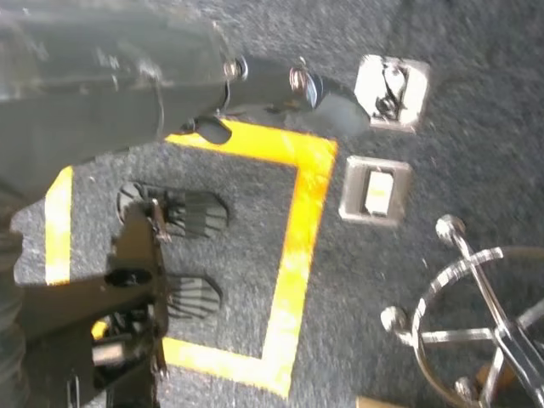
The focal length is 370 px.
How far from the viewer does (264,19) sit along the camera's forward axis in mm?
646

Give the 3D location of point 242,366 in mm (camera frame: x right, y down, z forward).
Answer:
(-65, 363, 818)

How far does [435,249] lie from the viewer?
68.7 cm

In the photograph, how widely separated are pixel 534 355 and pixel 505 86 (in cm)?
43.2

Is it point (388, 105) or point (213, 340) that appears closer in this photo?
point (388, 105)

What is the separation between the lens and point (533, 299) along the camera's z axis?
676mm

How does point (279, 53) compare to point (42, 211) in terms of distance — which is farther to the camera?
point (42, 211)

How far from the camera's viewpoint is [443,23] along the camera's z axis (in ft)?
1.974

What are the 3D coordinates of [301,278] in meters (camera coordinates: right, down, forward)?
(0.060, 0.151, 0.746)

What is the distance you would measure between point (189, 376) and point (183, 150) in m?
0.519

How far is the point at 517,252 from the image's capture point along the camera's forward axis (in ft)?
1.856

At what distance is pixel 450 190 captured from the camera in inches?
25.95

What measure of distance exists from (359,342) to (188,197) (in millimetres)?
457

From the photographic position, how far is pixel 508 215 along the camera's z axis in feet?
2.140

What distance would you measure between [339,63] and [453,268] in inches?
15.54

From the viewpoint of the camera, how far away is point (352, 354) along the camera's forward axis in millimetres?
764

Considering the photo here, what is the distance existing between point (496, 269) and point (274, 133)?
48.3cm

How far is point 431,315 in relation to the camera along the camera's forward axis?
711 millimetres

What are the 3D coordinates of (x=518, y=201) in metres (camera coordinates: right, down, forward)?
(0.438, -0.004, 0.644)

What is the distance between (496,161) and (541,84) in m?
0.139
